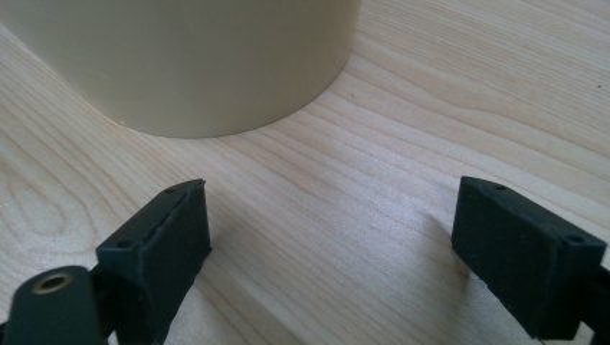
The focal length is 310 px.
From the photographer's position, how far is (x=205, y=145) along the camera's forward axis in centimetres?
11.9

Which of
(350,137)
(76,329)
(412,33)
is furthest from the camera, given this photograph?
(412,33)

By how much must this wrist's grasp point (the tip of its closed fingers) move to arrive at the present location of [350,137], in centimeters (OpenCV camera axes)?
(0.9, -2.0, 0.9)

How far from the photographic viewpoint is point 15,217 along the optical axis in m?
0.105

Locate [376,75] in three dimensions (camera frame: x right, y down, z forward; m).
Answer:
(0.032, -0.043, 0.137)

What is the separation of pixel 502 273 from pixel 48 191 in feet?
0.466

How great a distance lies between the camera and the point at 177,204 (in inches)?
2.80

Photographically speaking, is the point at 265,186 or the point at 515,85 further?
the point at 515,85

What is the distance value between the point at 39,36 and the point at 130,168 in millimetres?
47

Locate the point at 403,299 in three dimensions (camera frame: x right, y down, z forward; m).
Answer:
(0.029, 0.038, 0.093)

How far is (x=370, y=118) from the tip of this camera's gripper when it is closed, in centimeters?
3.6

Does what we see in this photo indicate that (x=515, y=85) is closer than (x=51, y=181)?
No

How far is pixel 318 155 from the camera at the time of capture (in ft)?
0.384

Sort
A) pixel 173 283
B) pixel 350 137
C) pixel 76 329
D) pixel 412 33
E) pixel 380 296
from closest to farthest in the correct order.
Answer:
pixel 76 329 < pixel 173 283 < pixel 380 296 < pixel 350 137 < pixel 412 33

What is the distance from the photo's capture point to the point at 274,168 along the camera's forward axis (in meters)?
0.114

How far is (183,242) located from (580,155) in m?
0.141

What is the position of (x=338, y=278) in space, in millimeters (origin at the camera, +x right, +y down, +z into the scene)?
(11, 32, 96)

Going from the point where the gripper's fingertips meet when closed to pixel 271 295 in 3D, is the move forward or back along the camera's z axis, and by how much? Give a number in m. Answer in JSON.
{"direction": "back", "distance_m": 0.019}

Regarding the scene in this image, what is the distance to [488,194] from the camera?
0.243 ft

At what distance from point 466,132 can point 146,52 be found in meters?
0.114

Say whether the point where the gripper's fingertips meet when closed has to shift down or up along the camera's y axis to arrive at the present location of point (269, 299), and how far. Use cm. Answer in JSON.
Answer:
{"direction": "down", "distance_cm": 3.1}

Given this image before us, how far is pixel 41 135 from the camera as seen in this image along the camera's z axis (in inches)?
4.79

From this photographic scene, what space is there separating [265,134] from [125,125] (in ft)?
0.180

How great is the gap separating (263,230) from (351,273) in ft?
0.102

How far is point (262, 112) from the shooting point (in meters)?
0.116

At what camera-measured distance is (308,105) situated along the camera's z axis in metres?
0.129

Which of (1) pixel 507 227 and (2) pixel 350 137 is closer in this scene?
(1) pixel 507 227
